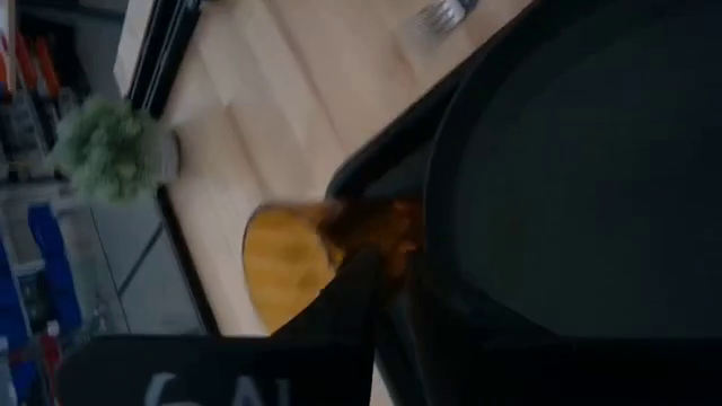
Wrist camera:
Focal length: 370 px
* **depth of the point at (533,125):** 20.1 centimeters
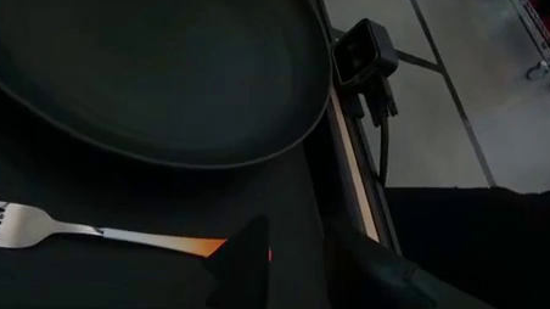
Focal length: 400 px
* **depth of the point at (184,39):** 28.9 centimeters
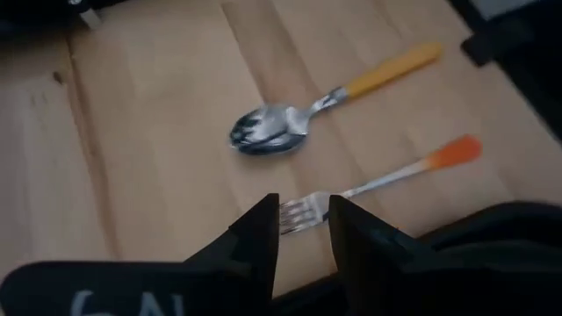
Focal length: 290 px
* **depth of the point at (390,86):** 23.8 centimeters
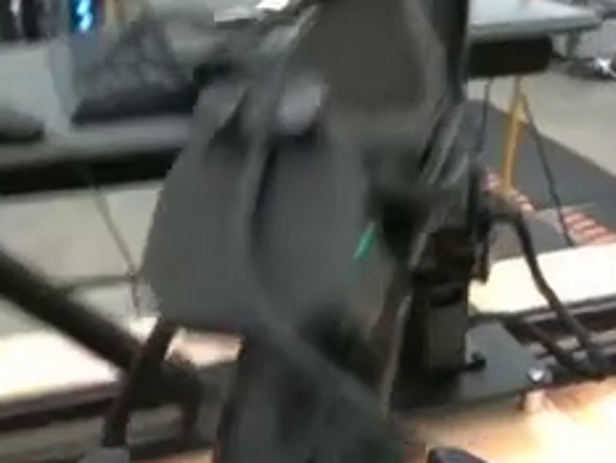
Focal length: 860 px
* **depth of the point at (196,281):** 21.8 centimeters
